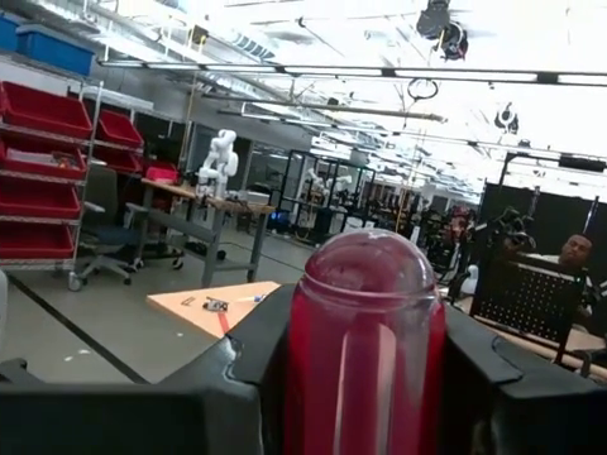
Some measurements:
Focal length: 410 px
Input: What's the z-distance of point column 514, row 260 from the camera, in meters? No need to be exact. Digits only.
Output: 2.06
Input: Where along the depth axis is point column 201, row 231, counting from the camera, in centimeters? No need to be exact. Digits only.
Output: 351
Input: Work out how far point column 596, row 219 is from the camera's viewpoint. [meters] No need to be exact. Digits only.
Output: 3.48
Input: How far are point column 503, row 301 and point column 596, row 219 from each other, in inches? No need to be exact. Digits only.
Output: 83
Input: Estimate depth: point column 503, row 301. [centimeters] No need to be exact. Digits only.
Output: 207
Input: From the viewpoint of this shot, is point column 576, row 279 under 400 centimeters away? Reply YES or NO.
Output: YES
